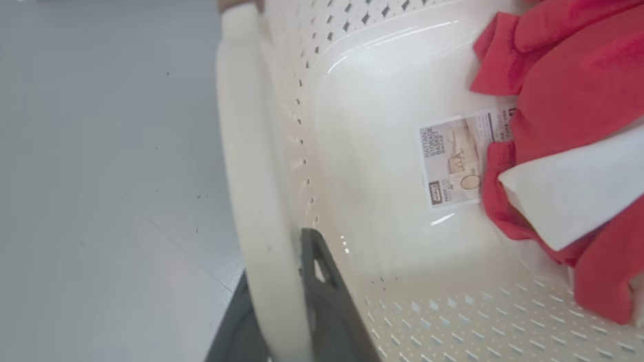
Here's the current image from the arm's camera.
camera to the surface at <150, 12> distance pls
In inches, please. 8.8 in
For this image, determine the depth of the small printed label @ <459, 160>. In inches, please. 8.8 in
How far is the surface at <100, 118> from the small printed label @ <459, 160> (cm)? 24.6 cm
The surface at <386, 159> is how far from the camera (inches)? 8.6 in
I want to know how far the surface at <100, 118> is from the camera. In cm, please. 22.4 cm
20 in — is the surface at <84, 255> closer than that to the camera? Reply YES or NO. YES
